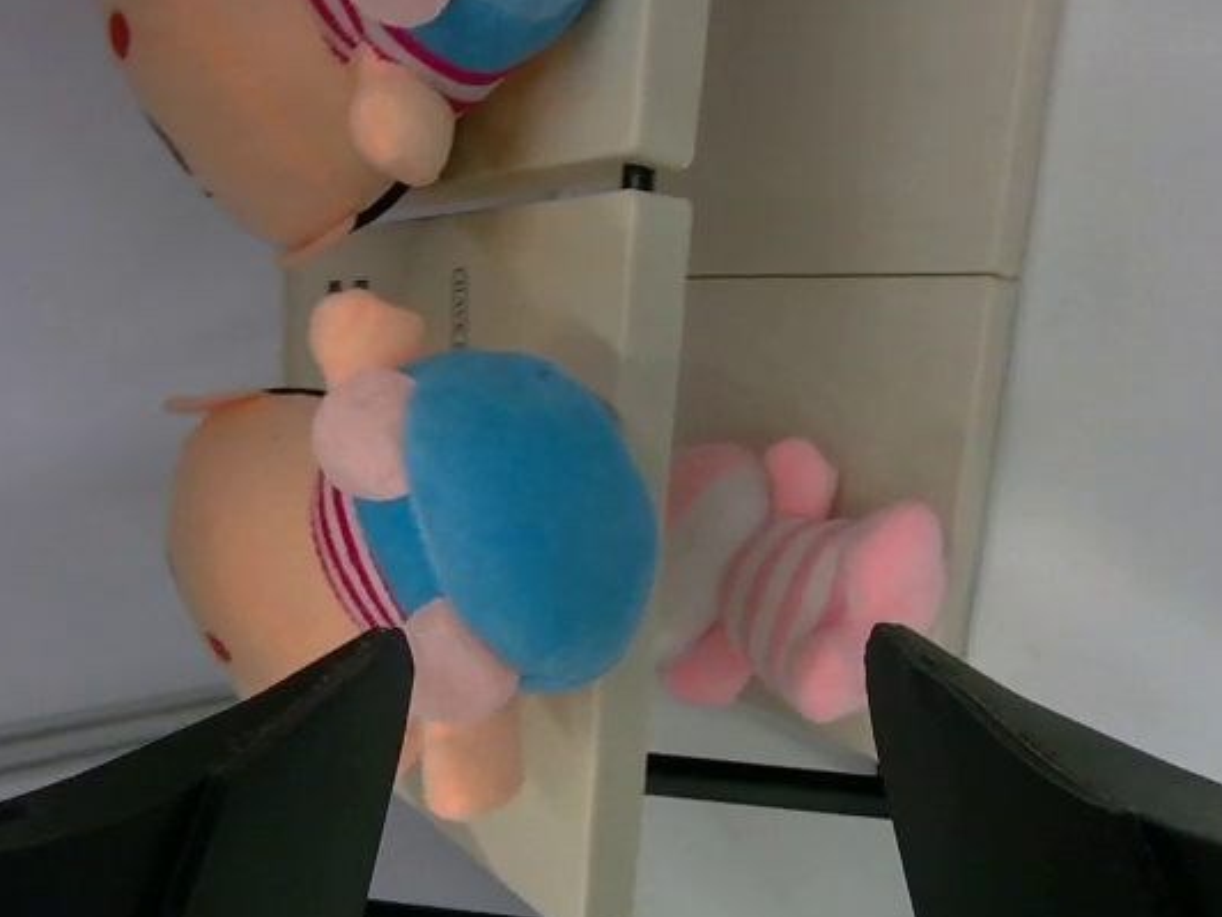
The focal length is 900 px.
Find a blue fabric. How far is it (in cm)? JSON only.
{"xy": [534, 511], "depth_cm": 19.8}
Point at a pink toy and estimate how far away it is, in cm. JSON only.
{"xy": [779, 587], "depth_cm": 39.0}
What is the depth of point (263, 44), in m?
0.24
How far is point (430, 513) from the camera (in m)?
0.20
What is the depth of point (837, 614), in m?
0.37
